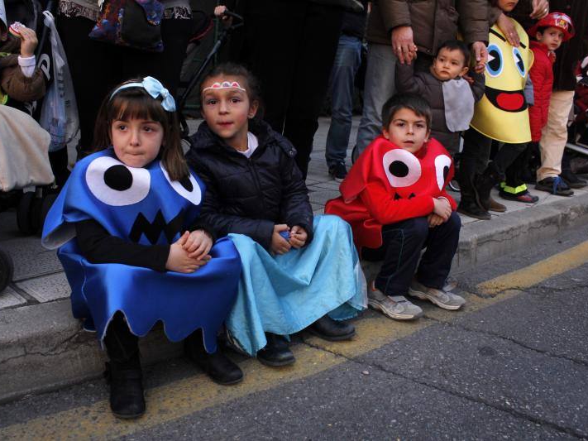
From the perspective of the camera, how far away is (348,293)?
2773 millimetres

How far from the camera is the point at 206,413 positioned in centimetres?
217

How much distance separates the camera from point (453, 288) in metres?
3.43

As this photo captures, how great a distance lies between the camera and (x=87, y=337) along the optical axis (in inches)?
92.5

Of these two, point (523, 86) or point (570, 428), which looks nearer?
point (570, 428)

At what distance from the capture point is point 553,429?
2.17m

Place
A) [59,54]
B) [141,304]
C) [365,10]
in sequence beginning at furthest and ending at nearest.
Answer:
[365,10], [59,54], [141,304]

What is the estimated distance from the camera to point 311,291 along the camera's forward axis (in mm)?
2776

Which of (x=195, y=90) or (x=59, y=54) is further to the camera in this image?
(x=195, y=90)

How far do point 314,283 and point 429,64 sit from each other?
5.90ft

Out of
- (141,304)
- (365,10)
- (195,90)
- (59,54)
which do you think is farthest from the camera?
(195,90)

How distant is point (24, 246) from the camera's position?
3.06 metres

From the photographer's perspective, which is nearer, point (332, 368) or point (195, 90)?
point (332, 368)

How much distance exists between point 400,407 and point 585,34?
172 inches

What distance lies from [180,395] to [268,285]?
0.54 metres

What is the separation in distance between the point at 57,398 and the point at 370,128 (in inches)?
95.2

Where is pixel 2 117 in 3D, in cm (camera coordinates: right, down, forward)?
(-113, -40, 249)

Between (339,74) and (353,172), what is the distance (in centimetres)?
268

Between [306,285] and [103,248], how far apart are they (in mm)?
896

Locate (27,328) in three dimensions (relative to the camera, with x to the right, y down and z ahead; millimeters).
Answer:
(-925, 376, 2242)

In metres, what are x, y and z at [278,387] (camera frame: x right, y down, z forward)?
(-0.06, 0.61, 2.37)

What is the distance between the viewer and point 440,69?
3754mm

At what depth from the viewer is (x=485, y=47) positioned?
3.99 meters
